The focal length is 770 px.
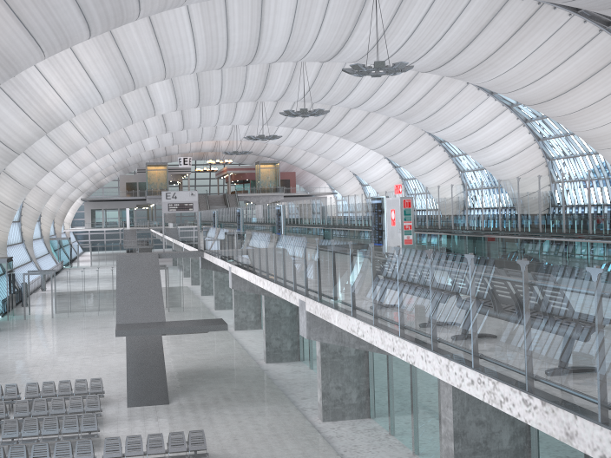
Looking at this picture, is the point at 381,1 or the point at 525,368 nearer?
the point at 525,368

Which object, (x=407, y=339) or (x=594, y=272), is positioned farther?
(x=407, y=339)

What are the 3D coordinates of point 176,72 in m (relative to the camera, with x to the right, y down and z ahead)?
(-8.24, -10.01, 48.71)

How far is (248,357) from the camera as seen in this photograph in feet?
115

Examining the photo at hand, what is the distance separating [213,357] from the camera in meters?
35.1

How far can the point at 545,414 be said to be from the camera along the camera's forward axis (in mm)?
5994

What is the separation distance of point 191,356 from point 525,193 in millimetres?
21060

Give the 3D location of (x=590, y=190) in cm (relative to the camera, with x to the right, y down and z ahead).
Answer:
(583, -79, 1593)

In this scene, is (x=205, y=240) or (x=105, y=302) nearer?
(x=205, y=240)

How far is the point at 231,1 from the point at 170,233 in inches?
760

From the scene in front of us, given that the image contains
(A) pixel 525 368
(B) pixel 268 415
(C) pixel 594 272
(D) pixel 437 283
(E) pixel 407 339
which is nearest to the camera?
(C) pixel 594 272

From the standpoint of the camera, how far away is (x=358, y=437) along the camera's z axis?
2259 cm

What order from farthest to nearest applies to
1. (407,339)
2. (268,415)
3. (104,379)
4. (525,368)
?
1. (104,379)
2. (268,415)
3. (407,339)
4. (525,368)

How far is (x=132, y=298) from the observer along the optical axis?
2767 centimetres

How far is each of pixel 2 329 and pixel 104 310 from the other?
720 cm

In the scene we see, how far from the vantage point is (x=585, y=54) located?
49.1 meters

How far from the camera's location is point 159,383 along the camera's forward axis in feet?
91.2

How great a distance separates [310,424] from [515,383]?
1801 centimetres

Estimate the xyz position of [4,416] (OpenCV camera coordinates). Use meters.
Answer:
(-9.25, 5.78, 23.57)

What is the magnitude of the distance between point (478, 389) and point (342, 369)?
17.6 m

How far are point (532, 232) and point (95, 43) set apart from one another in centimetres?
3110

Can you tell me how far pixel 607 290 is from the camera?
16.9 ft

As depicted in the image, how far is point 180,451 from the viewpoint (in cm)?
1981
